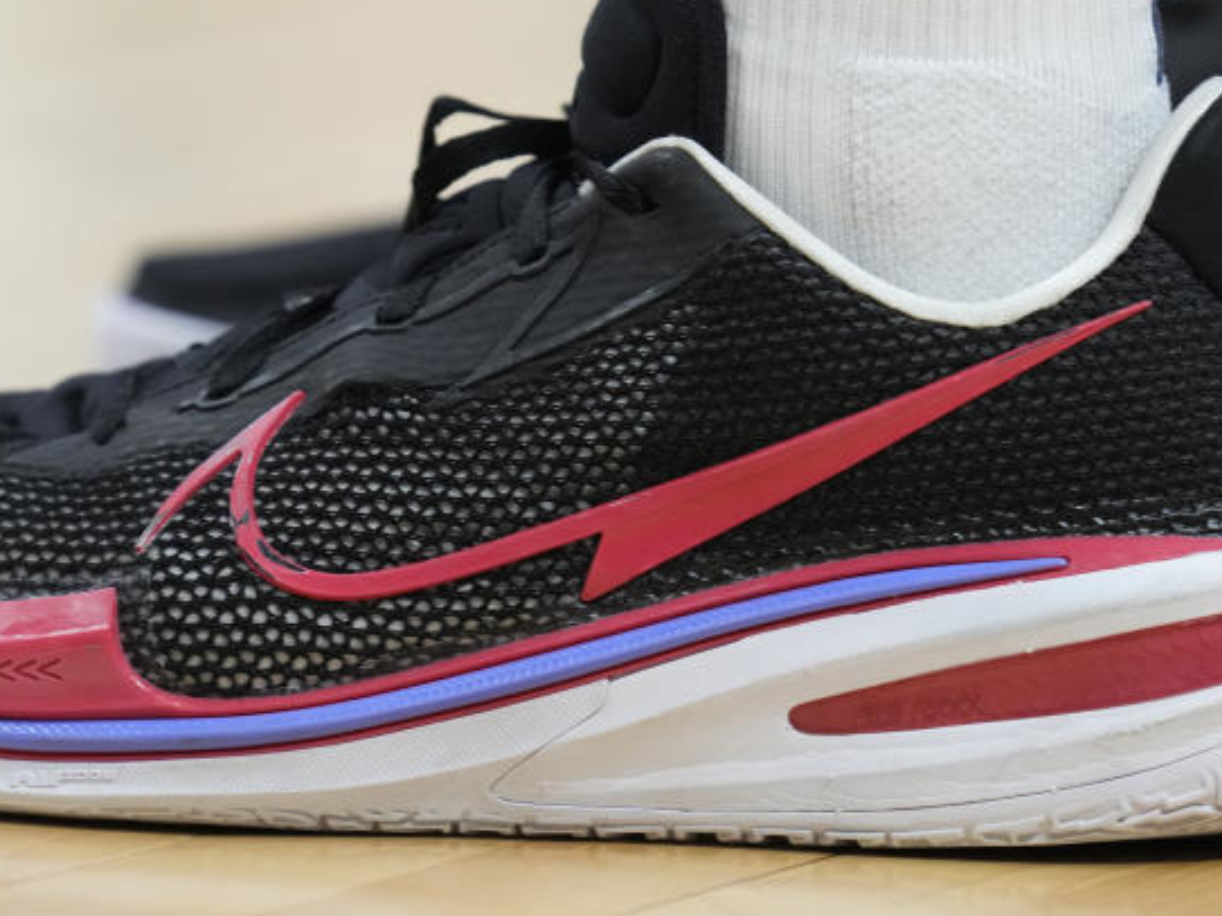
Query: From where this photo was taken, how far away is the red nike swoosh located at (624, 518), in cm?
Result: 64.4
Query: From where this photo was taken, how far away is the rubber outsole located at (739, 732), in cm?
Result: 64.5
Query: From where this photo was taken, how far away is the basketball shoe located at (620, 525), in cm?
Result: 64.4
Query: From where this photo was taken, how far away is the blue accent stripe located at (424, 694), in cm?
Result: 65.4
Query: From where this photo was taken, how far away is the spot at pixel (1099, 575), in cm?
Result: 62.9
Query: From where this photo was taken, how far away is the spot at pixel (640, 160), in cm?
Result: 64.4
